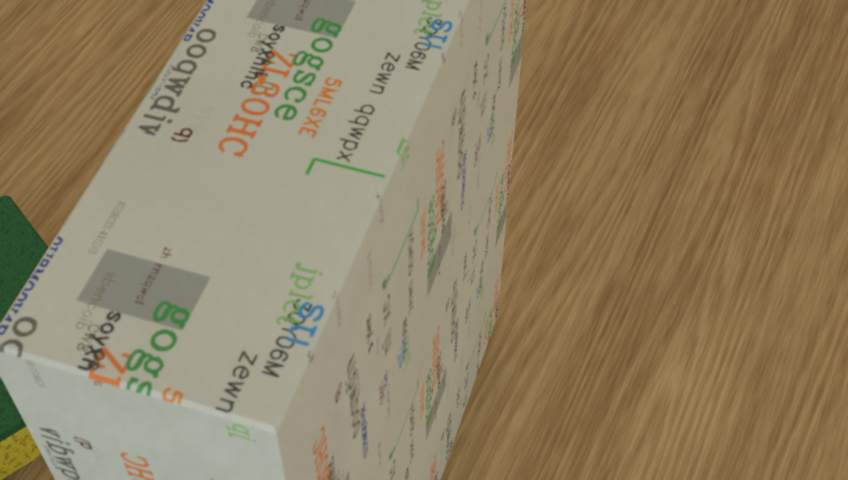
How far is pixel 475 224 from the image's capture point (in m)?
0.334

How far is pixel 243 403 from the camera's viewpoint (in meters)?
0.190

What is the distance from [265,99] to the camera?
0.230 meters

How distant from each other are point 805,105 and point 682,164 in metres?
0.064

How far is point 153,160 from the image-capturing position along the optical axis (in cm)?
22.1

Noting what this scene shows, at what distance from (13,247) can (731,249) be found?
0.861ft

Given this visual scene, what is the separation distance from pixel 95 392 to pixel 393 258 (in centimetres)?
6.7

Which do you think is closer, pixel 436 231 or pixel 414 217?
pixel 414 217

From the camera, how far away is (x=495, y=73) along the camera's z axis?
303mm

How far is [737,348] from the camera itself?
0.434 metres

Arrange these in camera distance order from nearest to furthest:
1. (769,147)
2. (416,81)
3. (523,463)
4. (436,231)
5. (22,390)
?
(22,390) < (416,81) < (436,231) < (523,463) < (769,147)

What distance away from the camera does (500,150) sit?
1.130 feet

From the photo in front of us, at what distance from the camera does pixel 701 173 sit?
484 millimetres

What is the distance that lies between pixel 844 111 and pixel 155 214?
369 mm

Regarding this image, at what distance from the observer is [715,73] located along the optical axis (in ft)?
1.697

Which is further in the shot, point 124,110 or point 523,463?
point 124,110

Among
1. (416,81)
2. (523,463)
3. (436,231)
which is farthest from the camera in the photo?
(523,463)

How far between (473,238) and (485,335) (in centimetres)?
9.2

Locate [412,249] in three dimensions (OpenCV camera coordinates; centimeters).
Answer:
(-0.2, 0.2, 25.6)

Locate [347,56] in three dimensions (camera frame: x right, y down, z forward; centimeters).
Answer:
(-1.5, -3.6, 23.7)

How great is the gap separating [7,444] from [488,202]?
0.175 metres

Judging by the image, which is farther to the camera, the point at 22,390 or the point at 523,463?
the point at 523,463

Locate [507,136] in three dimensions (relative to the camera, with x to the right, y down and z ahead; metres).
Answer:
(0.024, -0.030, 0.351)
